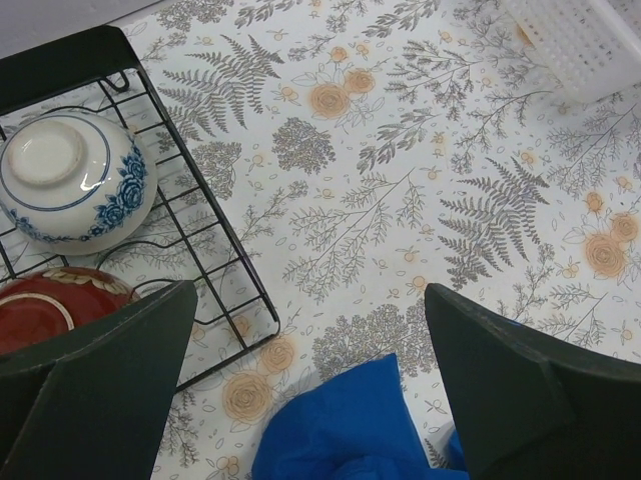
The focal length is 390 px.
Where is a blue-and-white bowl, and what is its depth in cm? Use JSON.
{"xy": [75, 179], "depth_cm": 27.0}
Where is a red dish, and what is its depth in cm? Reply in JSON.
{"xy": [45, 305], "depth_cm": 23.6}
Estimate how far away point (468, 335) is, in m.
0.109
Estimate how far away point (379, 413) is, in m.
0.287
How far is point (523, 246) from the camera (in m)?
0.377
